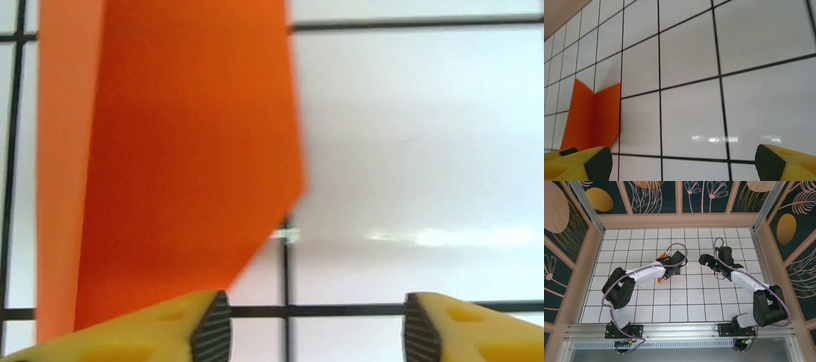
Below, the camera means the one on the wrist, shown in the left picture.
Robot, how far forward along the gripper's pointing direction is the orange paper seen at (178, 141) from your fingertips?
3.2 inches
How far sideways must you move the gripper to be aligned with the orange paper seen at (178, 141)?
left: 1.9 inches
